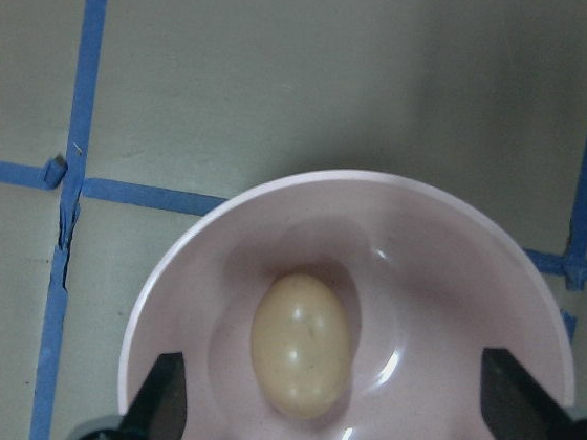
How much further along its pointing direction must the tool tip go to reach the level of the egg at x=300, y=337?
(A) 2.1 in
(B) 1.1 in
B
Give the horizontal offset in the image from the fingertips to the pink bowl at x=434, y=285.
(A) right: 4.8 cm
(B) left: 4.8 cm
A
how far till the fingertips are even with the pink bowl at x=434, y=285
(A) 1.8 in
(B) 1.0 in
A
